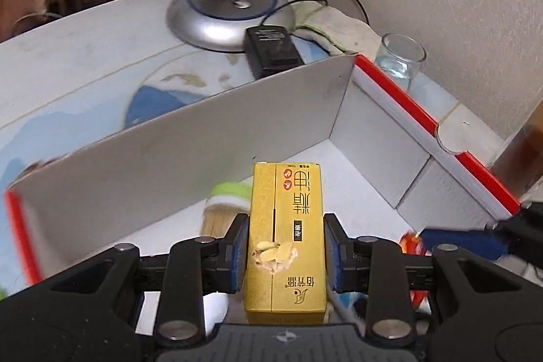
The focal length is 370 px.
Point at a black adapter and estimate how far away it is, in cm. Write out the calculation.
Location: (268, 47)
Edge pixels: (246, 56), (291, 41)
Apparent size = sqrt((291 - 246)^2 + (56 - 41)^2) = 47 px
Actual size ≈ 5.5 cm
Distance from the camera = focal length * actual size / apparent size = 370 * 5.5 / 47 = 43.3 cm
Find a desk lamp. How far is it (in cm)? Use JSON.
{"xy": [211, 13], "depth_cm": 45.0}
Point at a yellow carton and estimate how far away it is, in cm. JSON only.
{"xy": [284, 269], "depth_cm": 12.7}
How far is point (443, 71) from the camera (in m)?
0.54
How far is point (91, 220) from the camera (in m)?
0.23
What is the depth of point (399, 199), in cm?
31.8
